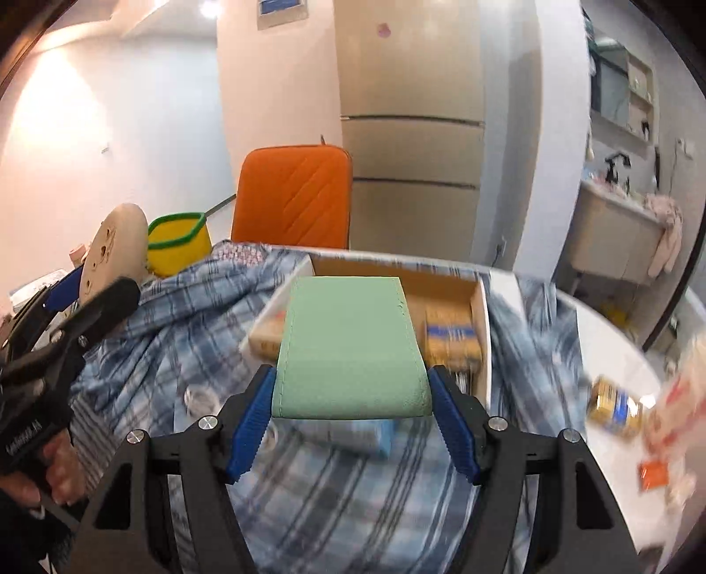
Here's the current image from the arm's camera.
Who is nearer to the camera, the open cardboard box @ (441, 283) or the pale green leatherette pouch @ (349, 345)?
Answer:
pale green leatherette pouch
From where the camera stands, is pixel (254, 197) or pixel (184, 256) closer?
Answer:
pixel (184, 256)
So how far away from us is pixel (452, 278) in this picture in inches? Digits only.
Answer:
13.2
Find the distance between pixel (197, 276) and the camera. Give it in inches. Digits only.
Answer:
15.1
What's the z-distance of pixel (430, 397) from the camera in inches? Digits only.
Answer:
4.3
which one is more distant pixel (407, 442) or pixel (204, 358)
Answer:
pixel (204, 358)
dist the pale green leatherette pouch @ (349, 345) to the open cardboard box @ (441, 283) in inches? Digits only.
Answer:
9.7
